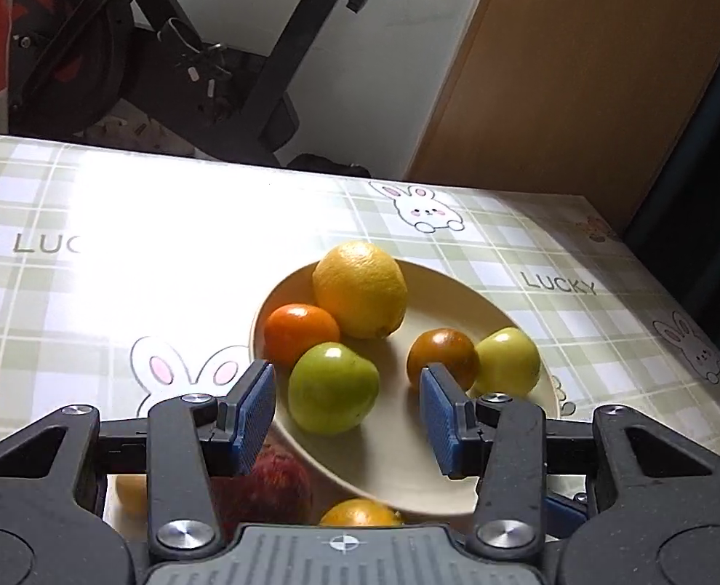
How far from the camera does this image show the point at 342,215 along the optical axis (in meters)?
0.46

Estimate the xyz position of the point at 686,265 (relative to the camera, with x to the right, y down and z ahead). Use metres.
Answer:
(0.416, -0.026, 0.605)

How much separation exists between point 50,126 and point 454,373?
1.17 m

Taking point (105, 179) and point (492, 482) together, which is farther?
point (105, 179)

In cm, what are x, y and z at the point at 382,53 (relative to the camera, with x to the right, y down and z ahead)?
(5.7, -56.8, 121.2)

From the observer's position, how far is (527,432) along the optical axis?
3.65 inches

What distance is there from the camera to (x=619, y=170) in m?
0.65

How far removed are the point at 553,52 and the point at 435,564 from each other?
2.104ft

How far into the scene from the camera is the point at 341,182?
0.50m

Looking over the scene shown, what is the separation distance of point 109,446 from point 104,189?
340 mm

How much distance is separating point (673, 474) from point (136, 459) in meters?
0.10

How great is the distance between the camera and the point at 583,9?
0.53 metres

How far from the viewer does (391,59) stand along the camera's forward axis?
4.005ft

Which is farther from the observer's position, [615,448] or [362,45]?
[362,45]

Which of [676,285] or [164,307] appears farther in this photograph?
[676,285]

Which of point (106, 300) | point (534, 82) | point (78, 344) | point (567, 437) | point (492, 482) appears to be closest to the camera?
point (492, 482)

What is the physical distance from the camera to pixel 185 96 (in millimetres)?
1051

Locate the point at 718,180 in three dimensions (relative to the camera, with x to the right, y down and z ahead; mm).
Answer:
(446, -128, 559)

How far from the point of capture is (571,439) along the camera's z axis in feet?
0.32

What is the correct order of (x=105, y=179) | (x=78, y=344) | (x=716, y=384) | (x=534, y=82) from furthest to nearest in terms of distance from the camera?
(x=534, y=82) → (x=716, y=384) → (x=105, y=179) → (x=78, y=344)

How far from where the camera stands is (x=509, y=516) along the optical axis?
68 mm

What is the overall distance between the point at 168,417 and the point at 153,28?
1.06 m

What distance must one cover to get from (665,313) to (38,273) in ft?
1.84
